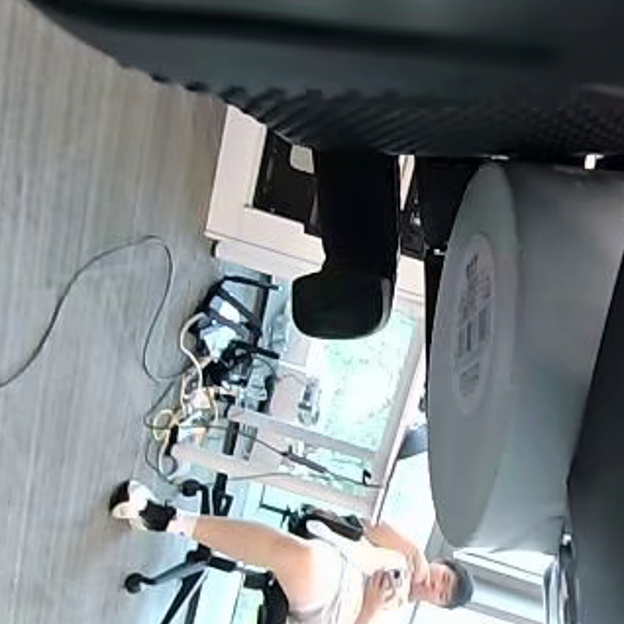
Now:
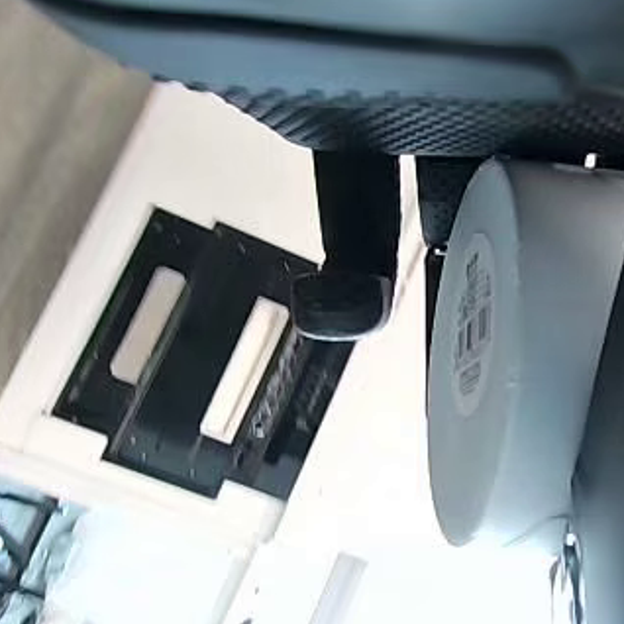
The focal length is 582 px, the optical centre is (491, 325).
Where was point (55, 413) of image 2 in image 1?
[256, 205]
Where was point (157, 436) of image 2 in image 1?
hidden
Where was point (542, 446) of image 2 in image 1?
moved
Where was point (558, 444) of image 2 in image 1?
moved
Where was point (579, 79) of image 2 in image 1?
on the gripper
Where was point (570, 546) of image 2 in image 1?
on the gripper
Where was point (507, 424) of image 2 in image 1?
moved
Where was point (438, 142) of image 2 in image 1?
on the gripper
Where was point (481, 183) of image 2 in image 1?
on the gripper
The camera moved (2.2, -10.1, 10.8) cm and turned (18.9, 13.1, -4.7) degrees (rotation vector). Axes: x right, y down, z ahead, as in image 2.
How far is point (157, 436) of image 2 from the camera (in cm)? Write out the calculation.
In image 1: hidden, so can't triangulate
Depth by eye ≈ 117.9 cm
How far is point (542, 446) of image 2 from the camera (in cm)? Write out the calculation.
In image 1: it moved, so can't triangulate
Depth by eye ≈ 7.4 cm
